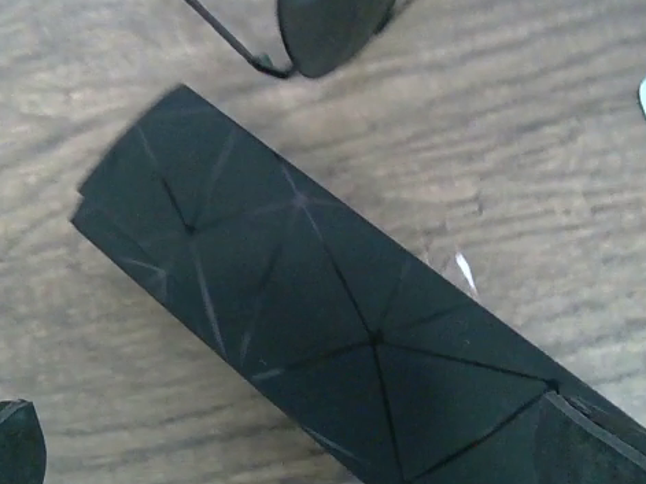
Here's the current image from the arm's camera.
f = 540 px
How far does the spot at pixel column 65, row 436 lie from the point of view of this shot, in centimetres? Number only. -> 16.5
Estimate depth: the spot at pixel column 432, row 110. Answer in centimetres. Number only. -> 18.2
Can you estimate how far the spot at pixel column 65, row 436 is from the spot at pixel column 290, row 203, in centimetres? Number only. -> 10.5
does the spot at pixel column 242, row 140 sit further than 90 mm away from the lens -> yes
